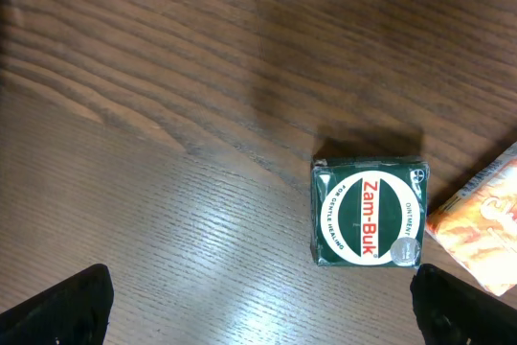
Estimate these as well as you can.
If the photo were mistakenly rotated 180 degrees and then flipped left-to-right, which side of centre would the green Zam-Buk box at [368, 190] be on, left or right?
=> right
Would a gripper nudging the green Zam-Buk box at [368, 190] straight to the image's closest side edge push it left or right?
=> right
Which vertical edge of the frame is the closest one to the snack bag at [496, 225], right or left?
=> right
